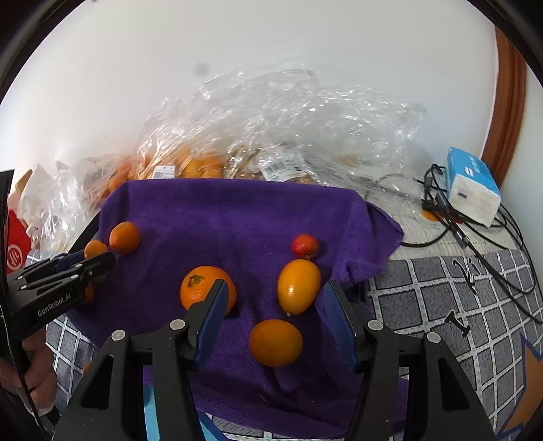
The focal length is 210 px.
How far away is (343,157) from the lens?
0.262 meters

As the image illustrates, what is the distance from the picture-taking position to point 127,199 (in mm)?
253

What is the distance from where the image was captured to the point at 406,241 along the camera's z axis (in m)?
0.192

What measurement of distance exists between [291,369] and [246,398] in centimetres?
3.7

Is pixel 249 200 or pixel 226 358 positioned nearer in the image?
pixel 226 358

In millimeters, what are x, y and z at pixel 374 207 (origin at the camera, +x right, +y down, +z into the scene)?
(103, -24, 198)

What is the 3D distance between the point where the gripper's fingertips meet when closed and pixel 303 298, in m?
0.023

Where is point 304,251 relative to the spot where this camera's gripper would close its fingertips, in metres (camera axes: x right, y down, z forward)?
(0.024, -0.020, 0.044)

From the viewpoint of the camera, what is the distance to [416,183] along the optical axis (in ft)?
0.836

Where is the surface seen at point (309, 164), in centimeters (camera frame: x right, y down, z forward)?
(4.0, -7.9, 23.4)

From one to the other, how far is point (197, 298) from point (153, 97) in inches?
14.76

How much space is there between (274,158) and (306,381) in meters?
0.226

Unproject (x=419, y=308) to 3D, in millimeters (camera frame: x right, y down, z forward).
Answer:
(123, 66, 138)

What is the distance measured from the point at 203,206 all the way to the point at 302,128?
160 mm

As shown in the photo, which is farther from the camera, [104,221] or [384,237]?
[104,221]

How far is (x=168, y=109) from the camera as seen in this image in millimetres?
244

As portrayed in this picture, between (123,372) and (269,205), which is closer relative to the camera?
(123,372)

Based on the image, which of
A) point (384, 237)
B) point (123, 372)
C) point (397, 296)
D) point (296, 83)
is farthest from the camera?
point (296, 83)

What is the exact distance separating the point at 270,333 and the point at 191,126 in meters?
0.305

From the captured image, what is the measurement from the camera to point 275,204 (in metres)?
0.217

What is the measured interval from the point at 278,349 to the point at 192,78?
0.389 meters

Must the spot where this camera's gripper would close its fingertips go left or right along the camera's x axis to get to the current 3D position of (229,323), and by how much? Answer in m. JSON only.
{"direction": "left", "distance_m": 0.036}

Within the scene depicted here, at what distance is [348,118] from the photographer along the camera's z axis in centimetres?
22.8

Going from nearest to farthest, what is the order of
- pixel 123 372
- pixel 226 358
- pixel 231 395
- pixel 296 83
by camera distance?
pixel 123 372 → pixel 231 395 → pixel 226 358 → pixel 296 83

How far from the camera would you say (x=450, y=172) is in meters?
0.236

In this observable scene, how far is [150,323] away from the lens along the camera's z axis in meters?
0.145

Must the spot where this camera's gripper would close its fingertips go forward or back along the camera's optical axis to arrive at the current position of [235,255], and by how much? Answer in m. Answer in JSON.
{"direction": "forward", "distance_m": 0.062}
